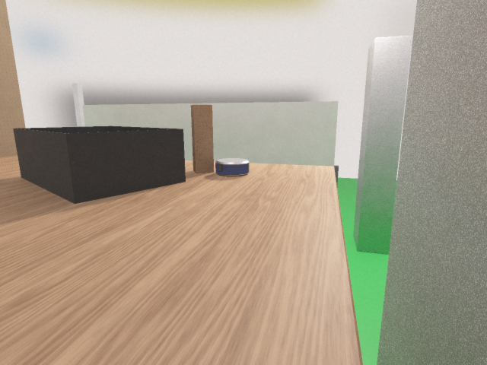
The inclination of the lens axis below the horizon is 12 deg.
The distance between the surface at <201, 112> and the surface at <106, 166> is 28.9 centimetres.
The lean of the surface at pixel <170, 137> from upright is 0 deg.
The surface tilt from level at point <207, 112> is 90 deg.
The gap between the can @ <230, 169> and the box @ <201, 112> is 1.1 centimetres.
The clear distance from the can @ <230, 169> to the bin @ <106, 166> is 9.6 centimetres.
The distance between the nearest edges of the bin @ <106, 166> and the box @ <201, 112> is 8.1 centimetres.
